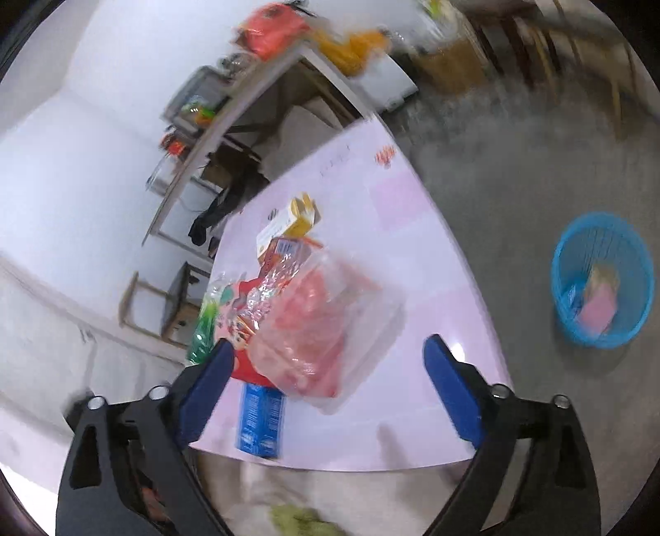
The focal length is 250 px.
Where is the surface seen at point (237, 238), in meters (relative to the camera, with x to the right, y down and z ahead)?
(-0.247, -0.094, 0.671)

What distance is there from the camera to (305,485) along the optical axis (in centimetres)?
22.8

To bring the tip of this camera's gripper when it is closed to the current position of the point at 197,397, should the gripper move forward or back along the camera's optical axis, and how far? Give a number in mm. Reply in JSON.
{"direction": "back", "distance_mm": 58}

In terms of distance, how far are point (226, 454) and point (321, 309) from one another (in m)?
0.311

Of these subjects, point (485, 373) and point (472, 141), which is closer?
point (485, 373)

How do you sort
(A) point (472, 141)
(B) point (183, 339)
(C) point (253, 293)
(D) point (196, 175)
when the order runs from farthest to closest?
(D) point (196, 175), (B) point (183, 339), (A) point (472, 141), (C) point (253, 293)

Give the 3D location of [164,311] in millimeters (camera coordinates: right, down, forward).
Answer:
(-1017, 245, 1350)

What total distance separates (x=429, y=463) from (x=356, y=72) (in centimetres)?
172.1

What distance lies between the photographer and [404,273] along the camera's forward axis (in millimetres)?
258

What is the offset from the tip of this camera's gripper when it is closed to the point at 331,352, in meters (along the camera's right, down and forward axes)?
(0.004, 0.048, 0.133)

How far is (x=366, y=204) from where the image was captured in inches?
13.79

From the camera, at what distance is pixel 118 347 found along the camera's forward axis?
1219mm

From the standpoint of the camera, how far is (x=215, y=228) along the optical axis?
1.240 m

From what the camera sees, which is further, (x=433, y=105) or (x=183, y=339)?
(x=183, y=339)

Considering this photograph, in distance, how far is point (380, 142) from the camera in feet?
1.317

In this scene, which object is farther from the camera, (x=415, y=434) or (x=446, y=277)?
(x=446, y=277)

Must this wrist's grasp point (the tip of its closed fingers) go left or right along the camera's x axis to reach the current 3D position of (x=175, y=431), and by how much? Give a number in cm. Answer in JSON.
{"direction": "left", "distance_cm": 4.6}

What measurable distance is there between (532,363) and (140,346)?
2.029 meters

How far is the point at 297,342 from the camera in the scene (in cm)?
26.5

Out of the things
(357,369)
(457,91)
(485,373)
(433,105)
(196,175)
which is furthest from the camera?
(196,175)

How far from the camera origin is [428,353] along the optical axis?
0.337 ft

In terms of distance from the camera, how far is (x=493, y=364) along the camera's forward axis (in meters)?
0.160

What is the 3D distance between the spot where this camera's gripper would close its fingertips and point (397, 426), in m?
0.128

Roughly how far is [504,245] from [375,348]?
619 millimetres

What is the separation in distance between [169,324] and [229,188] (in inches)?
31.73

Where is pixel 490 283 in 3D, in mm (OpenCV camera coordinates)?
(457, 28, 605)

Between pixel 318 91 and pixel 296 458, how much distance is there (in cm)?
160.8
